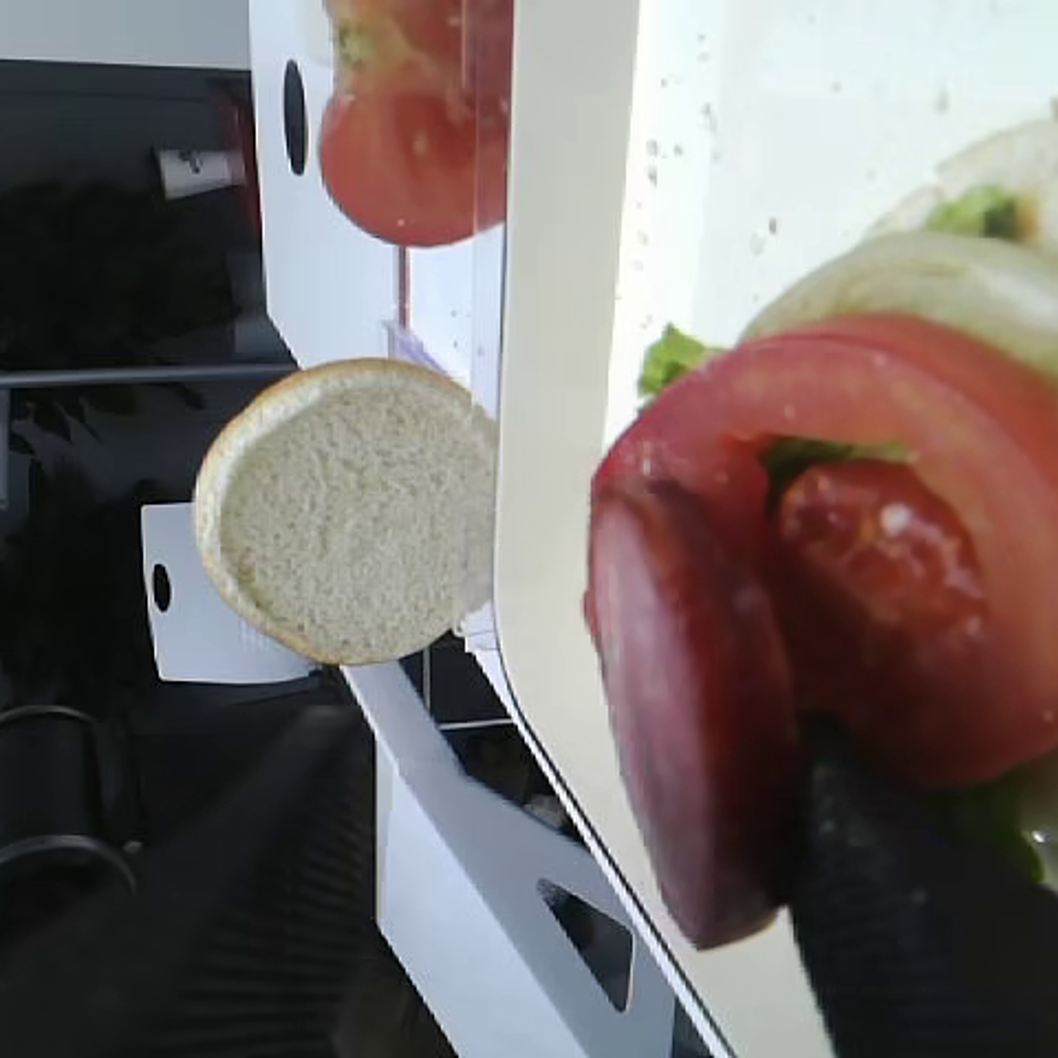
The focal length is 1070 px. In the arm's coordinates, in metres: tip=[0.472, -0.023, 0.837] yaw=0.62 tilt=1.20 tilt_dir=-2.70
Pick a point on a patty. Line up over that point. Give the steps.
Patty: at (688, 706)
Spot straight below the gripper: (1023, 711)
Gap right in the picture ≈ 0.011 m, ignoring height (the point only appears left of the landing spot because of the viewpoint)
Gap up in the picture ≈ 0.014 m
Picture right, in the arm's axes = (cos(yaw), sin(yaw)) = (cos(0.62), sin(0.62)) = (0.814, 0.581)
Picture up, in the arm's axes = (-sin(yaw), cos(yaw)) = (-0.581, 0.814)
Move = gap right × picture right + gap up × picture up = 0.011 × (0.814, 0.581) + 0.014 × (-0.581, 0.814) = (0.001, 0.018) m
Target = tip + move = (0.472, -0.023) + (0.001, 0.018) = (0.473, -0.005) m
Length of the move = √(0.001² + 0.018²) = 0.018 m
Already lined up (within 0.02 m)? 0.018 < 0.02, so yes
